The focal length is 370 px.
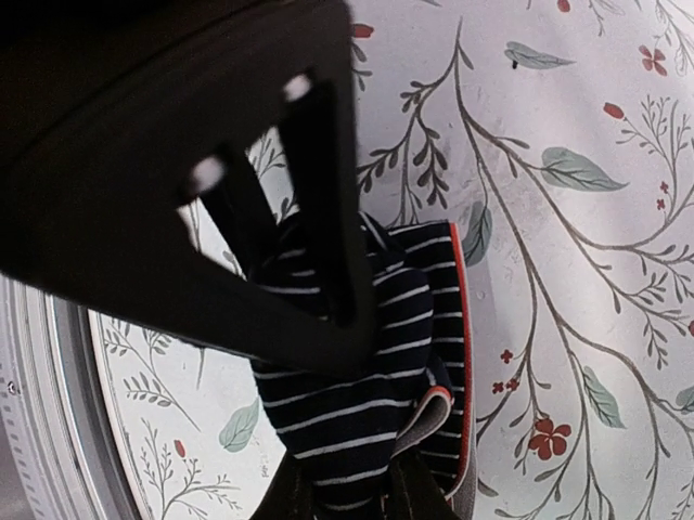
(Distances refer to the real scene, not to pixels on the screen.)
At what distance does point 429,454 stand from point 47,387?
8.82 inches

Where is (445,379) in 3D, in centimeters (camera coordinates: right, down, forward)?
(2.3, 2.9, 8.2)

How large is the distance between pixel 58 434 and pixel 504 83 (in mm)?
295

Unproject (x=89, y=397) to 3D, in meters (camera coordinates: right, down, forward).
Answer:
(-0.154, 0.083, 0.172)

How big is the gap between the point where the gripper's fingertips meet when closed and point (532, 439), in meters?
0.060

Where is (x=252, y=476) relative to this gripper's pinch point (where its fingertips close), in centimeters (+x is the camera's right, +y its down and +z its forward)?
(-4.0, 3.5, 3.2)

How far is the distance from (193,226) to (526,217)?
123 millimetres

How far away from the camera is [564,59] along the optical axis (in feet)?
0.346

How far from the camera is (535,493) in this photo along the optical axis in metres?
0.098

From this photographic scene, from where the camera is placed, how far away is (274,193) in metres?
0.131

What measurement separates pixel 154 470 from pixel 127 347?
0.202ft

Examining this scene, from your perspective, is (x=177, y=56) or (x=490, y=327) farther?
(x=490, y=327)

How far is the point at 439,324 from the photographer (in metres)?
0.092

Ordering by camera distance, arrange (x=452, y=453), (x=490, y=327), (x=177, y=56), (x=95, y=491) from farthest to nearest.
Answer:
(x=95, y=491)
(x=490, y=327)
(x=452, y=453)
(x=177, y=56)

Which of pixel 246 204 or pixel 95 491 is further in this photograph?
pixel 95 491

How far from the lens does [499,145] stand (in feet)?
0.364

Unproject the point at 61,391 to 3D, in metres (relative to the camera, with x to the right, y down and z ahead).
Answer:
(-0.167, 0.078, 0.160)

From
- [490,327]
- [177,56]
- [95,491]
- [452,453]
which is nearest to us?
[177,56]

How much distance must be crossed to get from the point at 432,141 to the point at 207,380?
0.122m

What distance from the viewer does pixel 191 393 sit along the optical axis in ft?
0.443

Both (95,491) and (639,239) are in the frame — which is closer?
(639,239)

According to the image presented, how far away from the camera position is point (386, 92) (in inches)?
4.81

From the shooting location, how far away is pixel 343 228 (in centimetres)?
7.2

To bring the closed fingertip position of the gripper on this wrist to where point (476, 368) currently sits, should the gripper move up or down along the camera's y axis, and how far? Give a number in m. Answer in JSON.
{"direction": "up", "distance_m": 0.017}

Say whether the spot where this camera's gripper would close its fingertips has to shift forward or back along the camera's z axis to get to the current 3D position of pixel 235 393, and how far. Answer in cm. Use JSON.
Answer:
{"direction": "forward", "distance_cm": 3.6}

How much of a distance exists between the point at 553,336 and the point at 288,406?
0.082 m

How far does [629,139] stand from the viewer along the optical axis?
0.098 m
